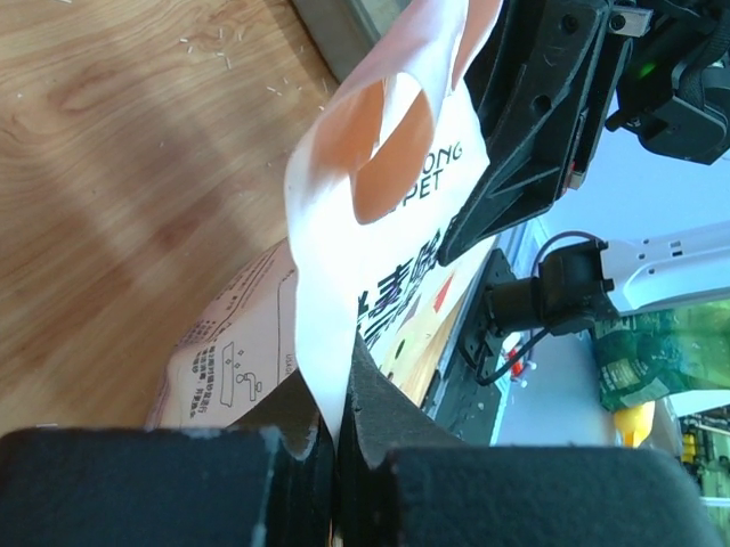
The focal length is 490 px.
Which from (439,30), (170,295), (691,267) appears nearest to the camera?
(439,30)

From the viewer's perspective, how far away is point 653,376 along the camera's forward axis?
2.794ft

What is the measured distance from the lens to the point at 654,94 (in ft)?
0.93

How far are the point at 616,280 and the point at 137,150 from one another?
45.2 centimetres

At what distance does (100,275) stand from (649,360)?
87.5 centimetres

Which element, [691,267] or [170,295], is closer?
[170,295]

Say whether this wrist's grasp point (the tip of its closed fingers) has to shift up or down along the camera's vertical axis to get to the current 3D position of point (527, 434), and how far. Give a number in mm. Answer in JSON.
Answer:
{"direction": "down", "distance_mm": 185}

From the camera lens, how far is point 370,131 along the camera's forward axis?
10.3 centimetres

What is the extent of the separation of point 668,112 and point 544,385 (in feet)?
1.66

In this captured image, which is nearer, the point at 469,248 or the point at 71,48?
the point at 469,248

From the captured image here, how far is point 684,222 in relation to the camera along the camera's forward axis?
0.79m

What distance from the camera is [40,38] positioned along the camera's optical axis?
26.6cm

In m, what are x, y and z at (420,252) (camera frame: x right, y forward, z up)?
(0.019, 0.175, 0.007)

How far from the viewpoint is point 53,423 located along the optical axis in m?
0.23

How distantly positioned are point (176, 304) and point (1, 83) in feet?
0.48

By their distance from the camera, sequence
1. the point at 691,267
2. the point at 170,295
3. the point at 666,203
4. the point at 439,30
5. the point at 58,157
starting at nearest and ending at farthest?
the point at 439,30, the point at 58,157, the point at 170,295, the point at 691,267, the point at 666,203

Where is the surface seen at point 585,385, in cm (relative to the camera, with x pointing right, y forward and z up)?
(37.6, 85.5, -19.2)

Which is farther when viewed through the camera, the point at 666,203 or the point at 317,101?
the point at 666,203

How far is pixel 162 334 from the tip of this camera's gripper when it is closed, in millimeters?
175

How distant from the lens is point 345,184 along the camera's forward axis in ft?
0.32

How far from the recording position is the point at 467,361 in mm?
554

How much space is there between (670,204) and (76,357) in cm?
83.2

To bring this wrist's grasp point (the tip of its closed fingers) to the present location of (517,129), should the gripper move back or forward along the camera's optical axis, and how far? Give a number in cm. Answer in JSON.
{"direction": "forward", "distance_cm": 7.2}

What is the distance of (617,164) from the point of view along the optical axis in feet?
2.54

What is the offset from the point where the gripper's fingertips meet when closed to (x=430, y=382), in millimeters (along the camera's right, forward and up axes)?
(73, 345, -90)

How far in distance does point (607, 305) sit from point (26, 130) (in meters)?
0.51

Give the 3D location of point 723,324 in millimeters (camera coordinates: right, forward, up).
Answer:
(559, 789, -79)
